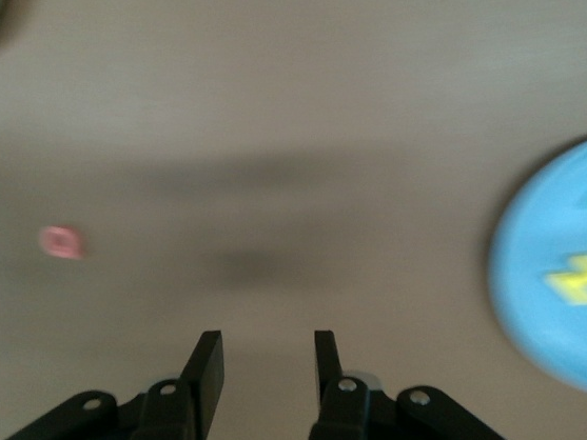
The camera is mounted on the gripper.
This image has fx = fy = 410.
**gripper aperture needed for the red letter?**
3.4 centimeters.

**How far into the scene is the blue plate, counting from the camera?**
30.7 centimeters.

